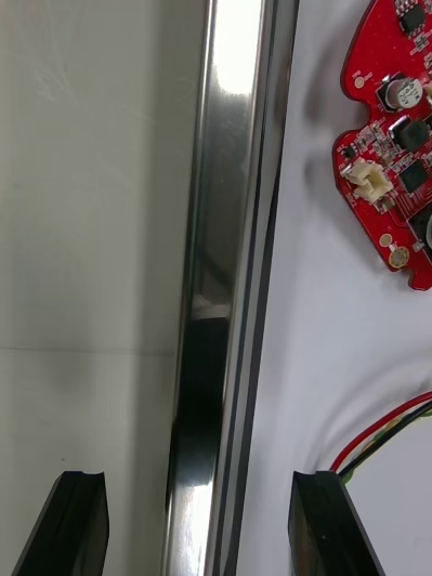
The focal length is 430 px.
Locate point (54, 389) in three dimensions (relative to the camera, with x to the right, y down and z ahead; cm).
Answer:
(-4.6, 2.9, 12.0)

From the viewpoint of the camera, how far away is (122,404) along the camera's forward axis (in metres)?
0.123

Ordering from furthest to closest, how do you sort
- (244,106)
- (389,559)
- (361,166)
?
1. (389,559)
2. (361,166)
3. (244,106)

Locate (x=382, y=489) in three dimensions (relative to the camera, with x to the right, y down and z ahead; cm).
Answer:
(5.4, 6.5, 14.1)

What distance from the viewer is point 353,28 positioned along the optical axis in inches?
4.01

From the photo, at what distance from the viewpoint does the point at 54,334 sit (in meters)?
0.115

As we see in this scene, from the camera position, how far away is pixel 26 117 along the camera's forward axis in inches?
3.93

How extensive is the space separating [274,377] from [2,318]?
0.252ft

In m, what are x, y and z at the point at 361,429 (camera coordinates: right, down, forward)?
(0.044, 0.043, 0.133)

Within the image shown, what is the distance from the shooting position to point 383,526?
0.475 feet

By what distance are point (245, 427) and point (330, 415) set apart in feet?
0.086

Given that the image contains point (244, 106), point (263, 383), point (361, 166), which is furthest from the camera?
point (263, 383)

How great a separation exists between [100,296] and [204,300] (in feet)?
0.136

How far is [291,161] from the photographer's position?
108mm

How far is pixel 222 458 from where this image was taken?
0.315 ft

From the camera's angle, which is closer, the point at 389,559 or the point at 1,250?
the point at 1,250

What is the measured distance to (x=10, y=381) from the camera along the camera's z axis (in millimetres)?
117

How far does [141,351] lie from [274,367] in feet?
0.125

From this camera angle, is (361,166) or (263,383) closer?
(361,166)

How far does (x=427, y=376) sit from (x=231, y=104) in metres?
0.102

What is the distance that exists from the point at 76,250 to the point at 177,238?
0.087ft

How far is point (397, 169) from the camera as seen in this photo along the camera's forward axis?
0.102 meters
